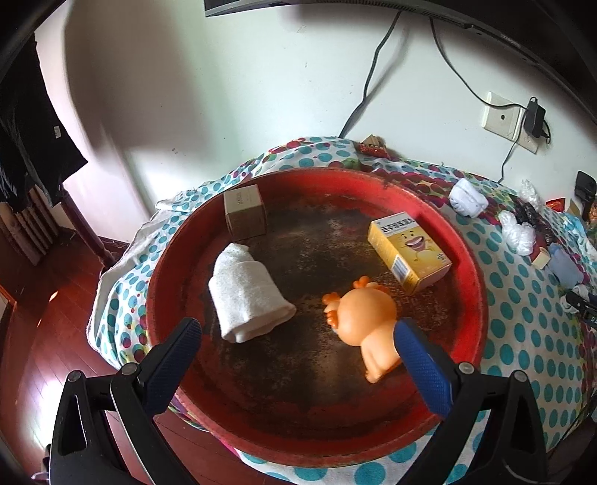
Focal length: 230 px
How far is the surface at (394, 93) from where the picture was taken? Answer in inches. ~12.8 in
What's the range from the camera to the surface at (155, 201)? Answer in inches. ~28.0 in
Looking at this photo, is the surface at (341, 174) or the surface at (157, 143) farther from where the picture was taken? The surface at (157, 143)
What distance separates the surface at (318, 315) from the camera? Answer in inches. ~8.0 in
Would you say the surface at (366, 424) lies more than 10 in from where the camera is? Return a boolean. False
Let me check the distance from the surface at (394, 93) to the surface at (318, 315). Answer in inches. ~16.1 in
